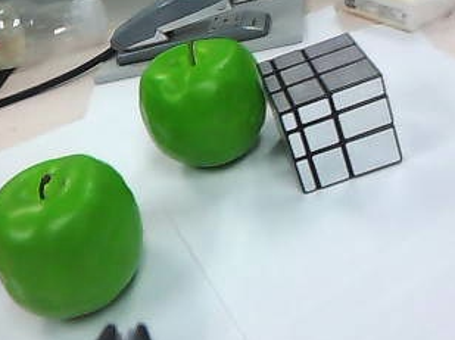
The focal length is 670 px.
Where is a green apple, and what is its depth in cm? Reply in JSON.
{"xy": [202, 102], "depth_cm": 38.1}
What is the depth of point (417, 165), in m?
0.365
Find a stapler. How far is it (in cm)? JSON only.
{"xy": [199, 11], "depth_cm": 54.7}
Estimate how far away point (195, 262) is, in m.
0.359
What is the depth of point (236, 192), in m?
0.395
